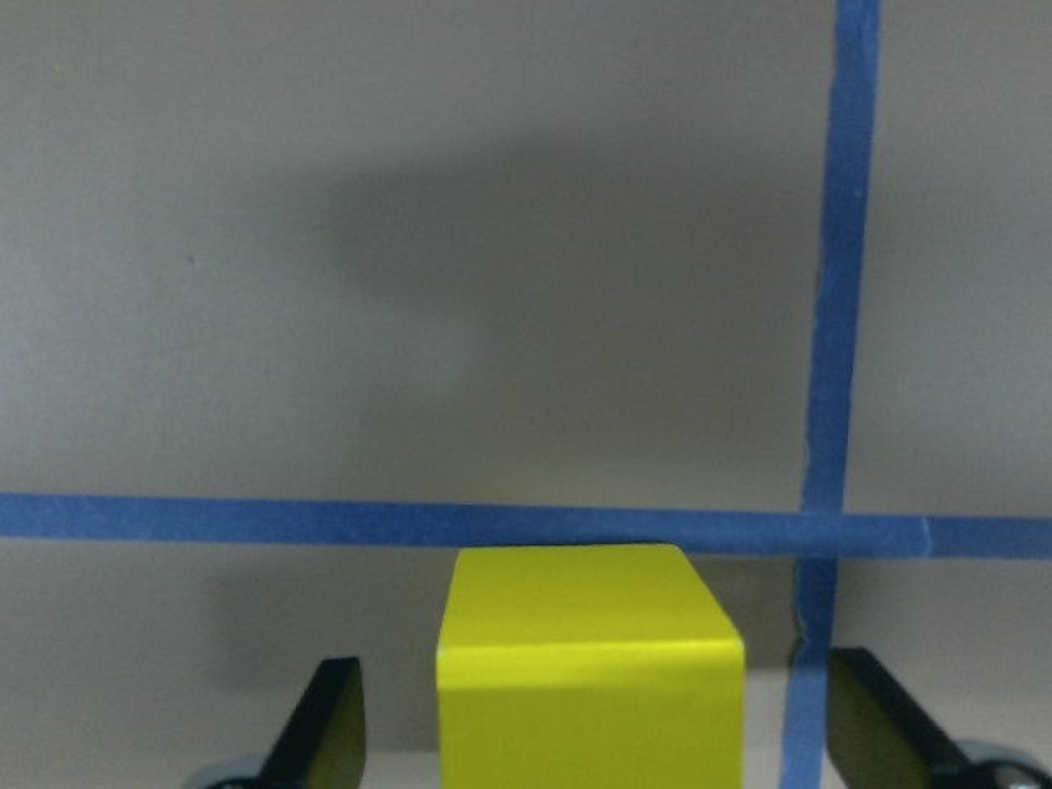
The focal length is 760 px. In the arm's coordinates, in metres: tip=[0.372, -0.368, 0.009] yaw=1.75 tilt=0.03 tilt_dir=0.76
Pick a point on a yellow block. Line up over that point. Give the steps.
Yellow block: pixel (590, 659)
Where the gripper would land: (584, 644)
Error right in the picture ≈ -0.004 m
Error up in the picture ≈ 0.022 m
Picture right, in the arm's axes = (cos(yaw), sin(yaw)) = (cos(1.75), sin(1.75)) = (-0.178, 0.984)
Picture up, in the arm's axes = (-sin(yaw), cos(yaw)) = (-0.984, -0.178)
Move = error right × picture right + error up × picture up = -0.004 × (-0.178, 0.984) + 0.022 × (-0.984, -0.178) = (-0.021, -0.008) m
New position = tip + move = (0.372, -0.368) + (-0.021, -0.008) = (0.351, -0.376) m
Distance to move = √((-0.021)² + (-0.008)²) = 0.022 m
Lined up already (within 0.02 m)? 0.022 ≥ 0.02, so no
